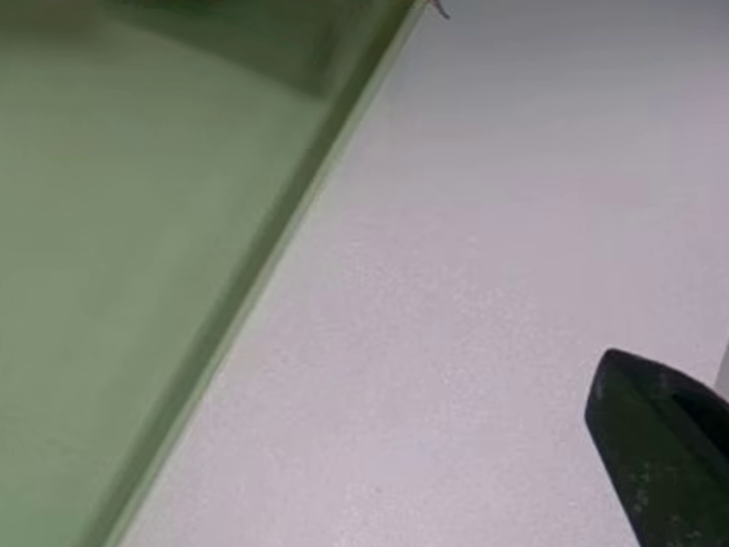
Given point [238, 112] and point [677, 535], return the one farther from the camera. point [238, 112]
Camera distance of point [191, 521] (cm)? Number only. 28.8
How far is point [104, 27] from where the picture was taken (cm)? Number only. 34.7
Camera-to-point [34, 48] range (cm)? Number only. 33.2
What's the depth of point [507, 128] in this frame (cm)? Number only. 40.1
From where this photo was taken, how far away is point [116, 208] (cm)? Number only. 31.9
